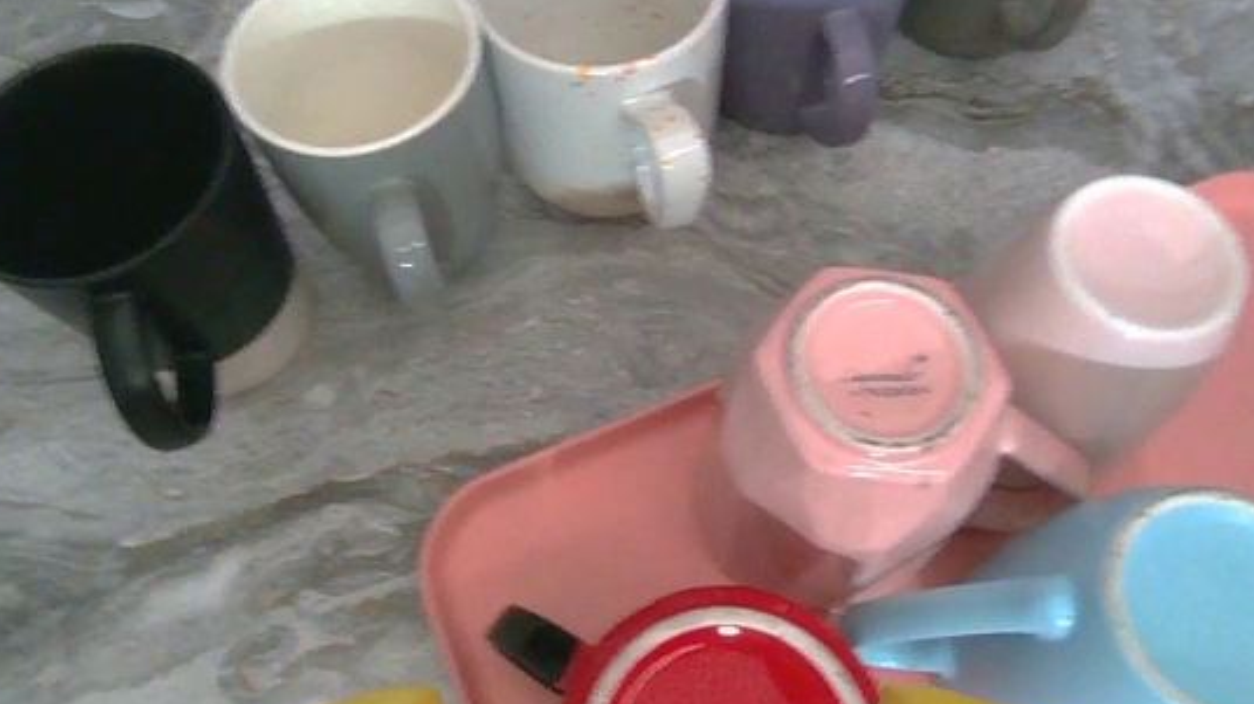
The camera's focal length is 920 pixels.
Depth estimate for the handle at pixel (164,424), please. Report lengths in mm. Leave out the unit.
=> 267
Quick check: width of the black mug at pixel (104,190) (mm)? Leave out the unit.
=> 76
